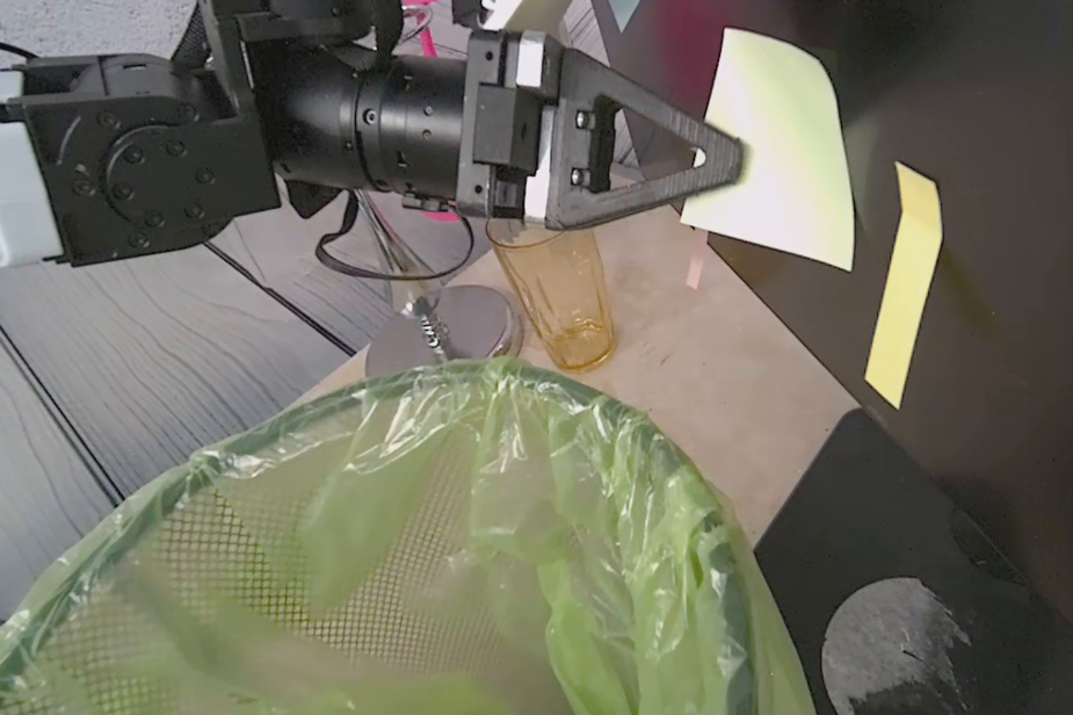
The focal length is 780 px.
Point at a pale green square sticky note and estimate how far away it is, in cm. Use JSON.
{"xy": [791, 154], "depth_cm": 29.1}
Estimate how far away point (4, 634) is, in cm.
23.9
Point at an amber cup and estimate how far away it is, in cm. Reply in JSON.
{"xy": [557, 297], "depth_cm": 60.9}
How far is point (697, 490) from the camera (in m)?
0.224
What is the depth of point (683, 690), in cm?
21.1
